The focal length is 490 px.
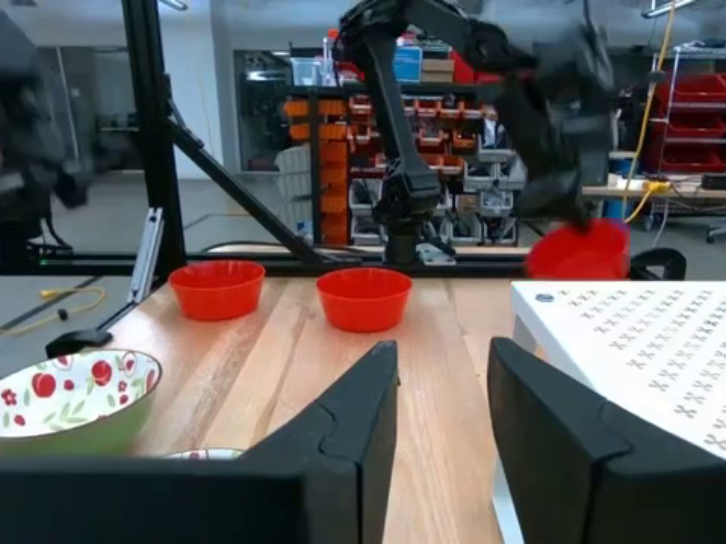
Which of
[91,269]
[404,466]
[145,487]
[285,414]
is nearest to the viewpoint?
[145,487]

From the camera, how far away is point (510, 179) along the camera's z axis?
8.230 ft

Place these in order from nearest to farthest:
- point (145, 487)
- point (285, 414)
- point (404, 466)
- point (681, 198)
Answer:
point (145, 487), point (404, 466), point (285, 414), point (681, 198)

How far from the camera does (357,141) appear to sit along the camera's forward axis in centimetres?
288.7

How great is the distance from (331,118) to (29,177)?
2.840 m

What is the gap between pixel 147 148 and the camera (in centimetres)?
75.5

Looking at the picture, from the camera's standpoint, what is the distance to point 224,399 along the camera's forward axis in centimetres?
46.2

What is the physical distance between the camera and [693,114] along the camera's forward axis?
4.676 meters

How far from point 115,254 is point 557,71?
2.472ft

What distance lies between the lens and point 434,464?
1.201 ft

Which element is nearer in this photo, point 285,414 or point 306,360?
point 285,414

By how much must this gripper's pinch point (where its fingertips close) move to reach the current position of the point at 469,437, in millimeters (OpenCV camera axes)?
(72, 118, 290)

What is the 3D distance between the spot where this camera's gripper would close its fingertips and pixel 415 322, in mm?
518

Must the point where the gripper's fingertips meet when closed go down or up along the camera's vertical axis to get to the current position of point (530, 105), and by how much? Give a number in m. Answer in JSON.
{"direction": "up", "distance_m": 0.209}

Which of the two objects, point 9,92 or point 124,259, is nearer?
point 9,92

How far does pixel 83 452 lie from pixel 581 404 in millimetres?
366

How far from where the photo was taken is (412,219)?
0.758 metres

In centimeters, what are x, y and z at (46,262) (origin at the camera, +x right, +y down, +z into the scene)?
(-53.2, -1.6, 84.5)

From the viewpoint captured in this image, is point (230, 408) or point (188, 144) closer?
point (230, 408)

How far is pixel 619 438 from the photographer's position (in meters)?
0.060

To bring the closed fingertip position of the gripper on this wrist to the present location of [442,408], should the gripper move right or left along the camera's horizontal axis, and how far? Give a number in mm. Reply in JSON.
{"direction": "right", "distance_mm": 56}

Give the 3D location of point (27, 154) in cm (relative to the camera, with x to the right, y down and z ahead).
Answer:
(-27.1, -9.5, 40.8)

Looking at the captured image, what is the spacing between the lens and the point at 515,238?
266.9cm

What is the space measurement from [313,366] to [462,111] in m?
2.284

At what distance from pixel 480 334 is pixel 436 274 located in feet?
0.701

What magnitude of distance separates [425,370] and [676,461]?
0.459 m

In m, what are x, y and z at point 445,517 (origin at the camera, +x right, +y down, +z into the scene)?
(0.055, 0.163, 0.316)
